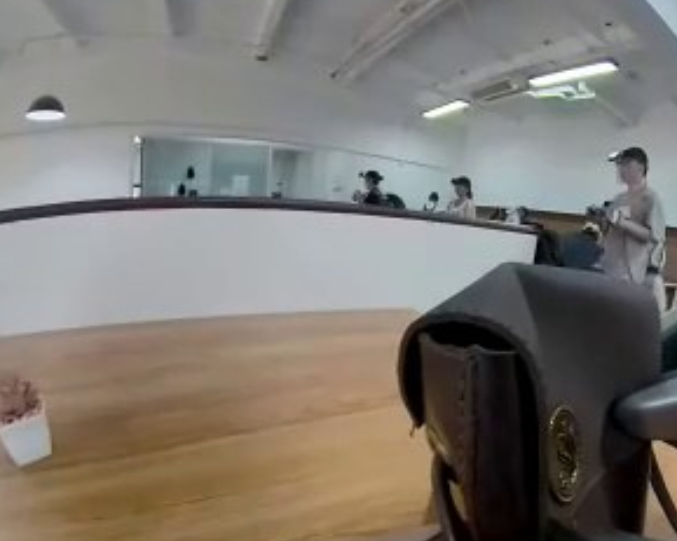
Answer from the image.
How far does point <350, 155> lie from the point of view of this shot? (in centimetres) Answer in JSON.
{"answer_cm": 624.9}
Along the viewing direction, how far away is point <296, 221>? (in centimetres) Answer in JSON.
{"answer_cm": 82.7}
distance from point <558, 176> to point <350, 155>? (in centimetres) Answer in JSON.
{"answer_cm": 342.1}
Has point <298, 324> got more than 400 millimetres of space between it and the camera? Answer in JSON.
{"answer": true}
